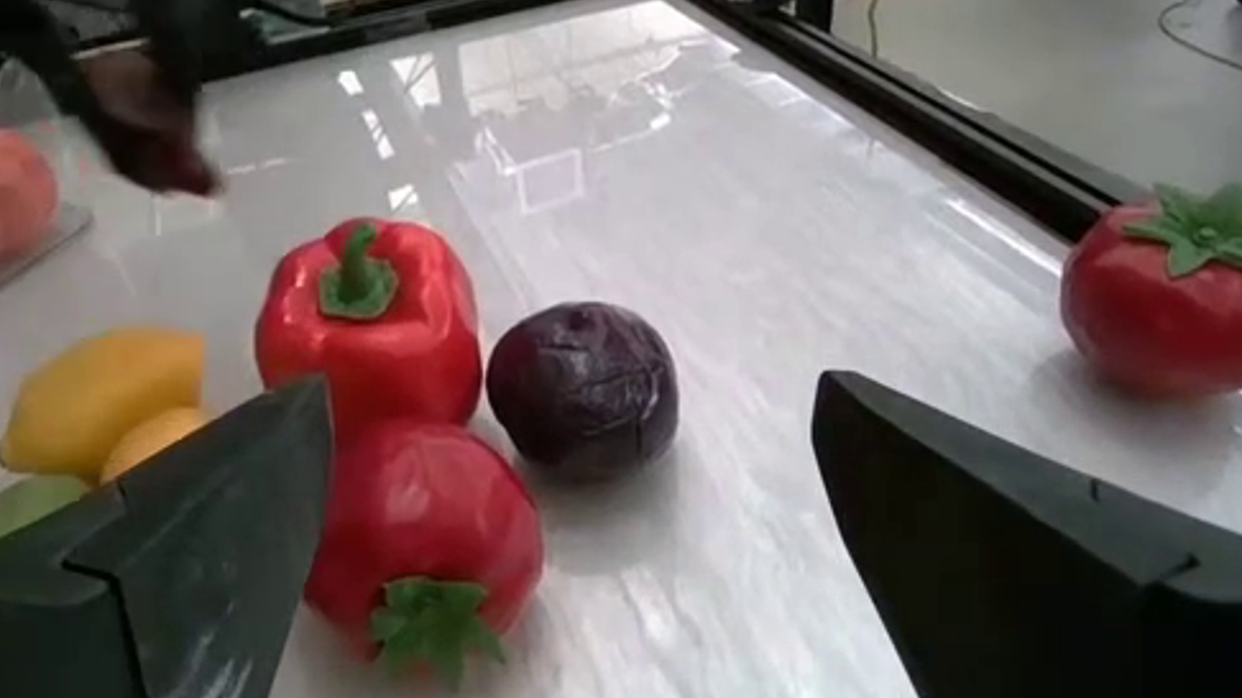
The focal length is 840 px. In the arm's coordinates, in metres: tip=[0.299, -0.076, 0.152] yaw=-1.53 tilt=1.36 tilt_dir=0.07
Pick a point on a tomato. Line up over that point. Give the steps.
Tomato: pixel (425, 535)
Going straight down, the gripper lands: below the picture
Gap right in the picture ≈ -0.041 m
Gap up in the picture ≈ 0.058 m
Picture right, in the arm's axes = (cos(yaw), sin(yaw)) = (cos(-1.53), sin(-1.53)) = (0.041, -0.999)
Picture up, in the arm's axes = (-sin(yaw), cos(yaw)) = (0.999, 0.041)
Move = gap right × picture right + gap up × picture up = -0.041 × (0.041, -0.999) + 0.058 × (0.999, 0.041) = (0.056, 0.043) m
Target = tip + move = (0.299, -0.076) + (0.056, 0.043) = (0.355, -0.033) m
Length of the move = √(0.056² + 0.043²) = 0.071 m
Lined up before moving (within 0.02 m)? 0.071 ≥ 0.02, so no
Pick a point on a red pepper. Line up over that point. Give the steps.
Red pepper: pixel (366, 318)
Going straight down, the gripper lands: below the picture
Gap right in the picture ≈ -0.065 m
Gap up in the picture ≈ 0.136 m
Picture right, in the arm's axes = (cos(yaw), sin(yaw)) = (cos(-1.53), sin(-1.53)) = (0.041, -0.999)
Picture up, in the arm's axes = (-sin(yaw), cos(yaw)) = (0.999, 0.041)
Move = gap right × picture right + gap up × picture up = -0.065 × (0.041, -0.999) + 0.136 × (0.999, 0.041) = (0.133, 0.071) m
Target = tip + move = (0.299, -0.076) + (0.133, 0.071) = (0.432, -0.005) m
Length of the move = √(0.133² + 0.071²) = 0.151 m
Lined up before moving (within 0.02 m)? 0.151 ≥ 0.02, so no
